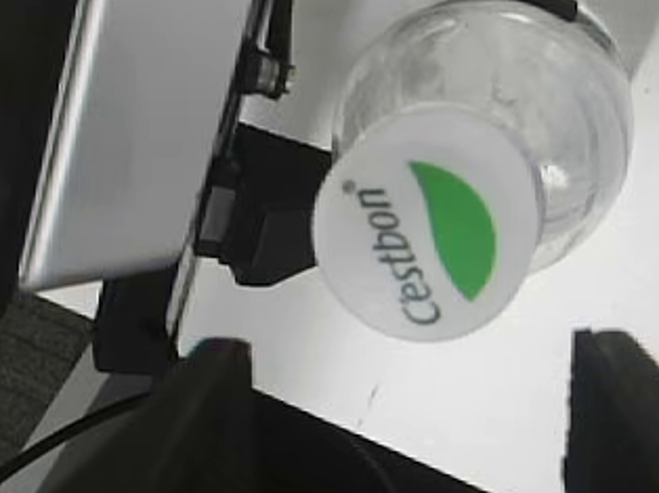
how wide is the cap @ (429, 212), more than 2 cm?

Yes.

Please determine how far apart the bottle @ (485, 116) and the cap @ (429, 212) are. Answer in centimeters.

Around 1.6 cm.

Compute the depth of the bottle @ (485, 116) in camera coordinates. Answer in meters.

Around 0.143 m.

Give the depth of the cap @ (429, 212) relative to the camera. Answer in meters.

Around 0.141 m.

